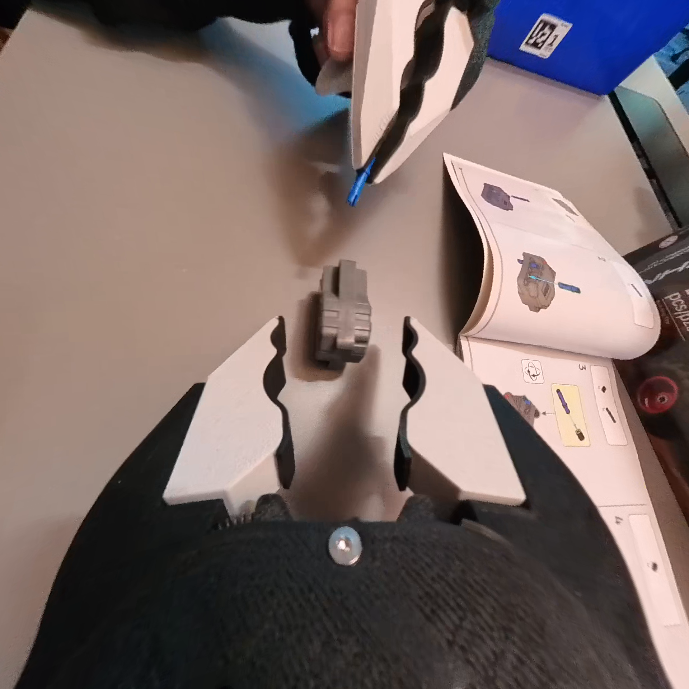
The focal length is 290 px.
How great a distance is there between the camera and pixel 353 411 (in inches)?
6.22

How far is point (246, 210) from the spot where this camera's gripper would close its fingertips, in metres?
0.098

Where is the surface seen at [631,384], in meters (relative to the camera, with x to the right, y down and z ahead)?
(0.211, 0.029, 0.212)

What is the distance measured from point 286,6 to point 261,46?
65 mm

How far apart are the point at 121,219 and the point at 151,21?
0.527 feet

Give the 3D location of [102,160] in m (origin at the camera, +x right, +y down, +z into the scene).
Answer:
(-0.141, -0.107, 0.169)

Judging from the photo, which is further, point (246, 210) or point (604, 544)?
point (246, 210)

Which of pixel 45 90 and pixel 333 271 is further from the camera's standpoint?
pixel 45 90

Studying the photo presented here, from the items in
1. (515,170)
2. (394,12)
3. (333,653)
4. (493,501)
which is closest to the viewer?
(333,653)

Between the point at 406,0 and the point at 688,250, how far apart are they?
0.802 feet

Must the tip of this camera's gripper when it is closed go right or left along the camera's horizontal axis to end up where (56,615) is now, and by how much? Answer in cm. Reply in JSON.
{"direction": "left", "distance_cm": 4.5}

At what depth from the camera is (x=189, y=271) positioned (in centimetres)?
16.0

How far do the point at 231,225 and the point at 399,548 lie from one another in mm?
184

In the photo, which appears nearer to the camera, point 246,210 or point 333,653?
point 333,653

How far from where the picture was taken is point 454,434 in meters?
0.074

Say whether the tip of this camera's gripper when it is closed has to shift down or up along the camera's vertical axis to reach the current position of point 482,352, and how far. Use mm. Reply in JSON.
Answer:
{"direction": "down", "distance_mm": 20}

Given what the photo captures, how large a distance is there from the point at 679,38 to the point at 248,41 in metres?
5.380

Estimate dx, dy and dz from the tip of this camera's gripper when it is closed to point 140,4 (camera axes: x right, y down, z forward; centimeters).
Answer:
(-13.3, -20.8, 3.7)

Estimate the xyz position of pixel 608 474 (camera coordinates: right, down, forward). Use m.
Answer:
(0.168, 0.083, 0.184)

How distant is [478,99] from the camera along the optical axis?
299mm

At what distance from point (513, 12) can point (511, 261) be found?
323 mm

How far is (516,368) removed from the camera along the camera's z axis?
0.629ft

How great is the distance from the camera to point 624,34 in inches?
12.34

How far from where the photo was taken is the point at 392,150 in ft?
0.427

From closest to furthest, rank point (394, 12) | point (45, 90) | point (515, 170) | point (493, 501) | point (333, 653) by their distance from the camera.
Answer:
point (333, 653)
point (493, 501)
point (394, 12)
point (45, 90)
point (515, 170)

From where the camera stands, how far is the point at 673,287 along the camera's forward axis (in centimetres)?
18.8

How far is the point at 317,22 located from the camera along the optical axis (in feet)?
0.586
